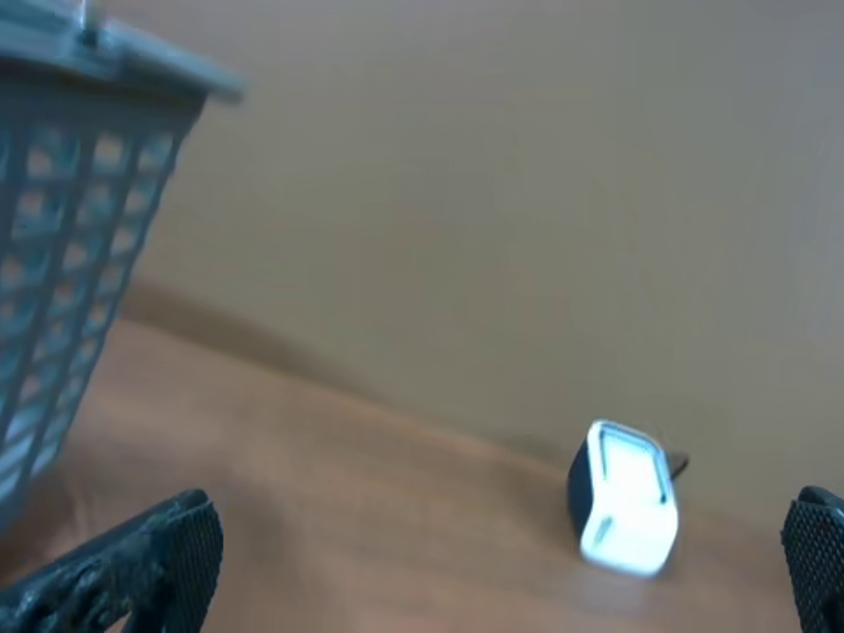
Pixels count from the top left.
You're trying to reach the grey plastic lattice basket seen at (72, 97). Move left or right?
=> left
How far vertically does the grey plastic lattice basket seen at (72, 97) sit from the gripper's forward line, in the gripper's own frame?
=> 5.6 cm up
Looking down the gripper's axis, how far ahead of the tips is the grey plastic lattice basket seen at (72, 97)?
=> around 12.7 cm
